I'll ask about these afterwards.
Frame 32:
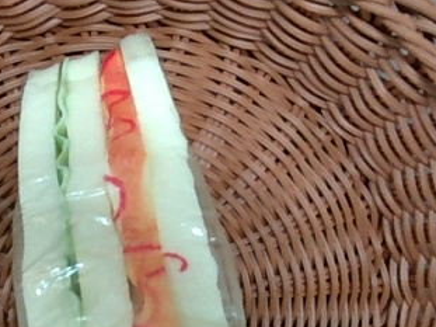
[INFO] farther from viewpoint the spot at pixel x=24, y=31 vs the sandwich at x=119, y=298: the spot at pixel x=24, y=31
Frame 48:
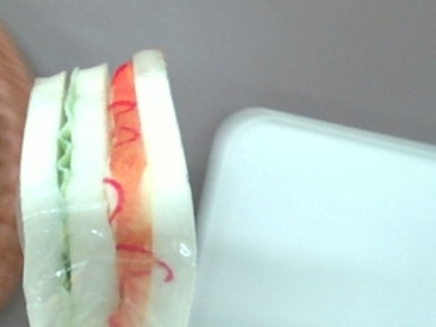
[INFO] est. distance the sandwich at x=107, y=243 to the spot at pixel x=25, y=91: 239 mm
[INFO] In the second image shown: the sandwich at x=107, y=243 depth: 129 mm
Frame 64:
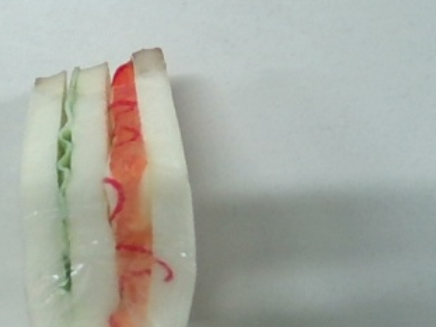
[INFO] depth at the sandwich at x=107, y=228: 131 mm
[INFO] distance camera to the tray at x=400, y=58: 238 mm
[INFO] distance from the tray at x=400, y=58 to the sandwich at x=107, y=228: 158 mm
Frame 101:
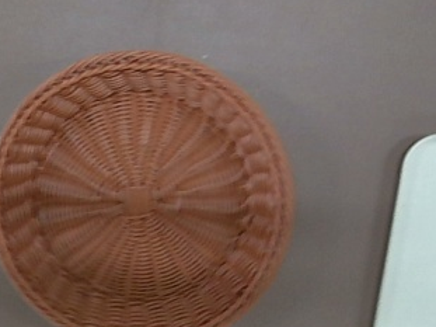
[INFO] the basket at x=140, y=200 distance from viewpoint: 553 mm
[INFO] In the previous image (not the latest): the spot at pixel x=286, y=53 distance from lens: 232 mm
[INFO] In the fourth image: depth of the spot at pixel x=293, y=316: 592 mm
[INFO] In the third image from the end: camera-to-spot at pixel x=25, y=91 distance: 337 mm
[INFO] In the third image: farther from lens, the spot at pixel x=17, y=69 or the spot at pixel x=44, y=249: the spot at pixel x=17, y=69
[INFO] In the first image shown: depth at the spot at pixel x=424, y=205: 207 mm
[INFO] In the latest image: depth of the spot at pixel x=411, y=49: 566 mm
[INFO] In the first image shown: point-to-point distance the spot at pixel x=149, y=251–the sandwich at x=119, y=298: 14 mm
